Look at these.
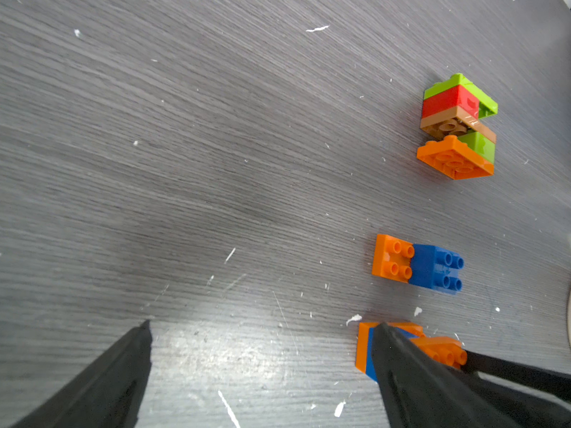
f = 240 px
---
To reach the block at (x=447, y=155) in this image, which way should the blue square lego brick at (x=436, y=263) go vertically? up
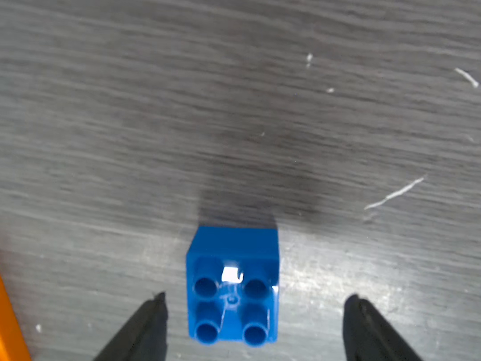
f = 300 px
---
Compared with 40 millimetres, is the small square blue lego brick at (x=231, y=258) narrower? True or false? true
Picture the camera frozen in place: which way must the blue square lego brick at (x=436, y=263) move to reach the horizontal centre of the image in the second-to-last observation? left
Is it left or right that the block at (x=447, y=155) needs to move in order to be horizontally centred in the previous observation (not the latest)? left
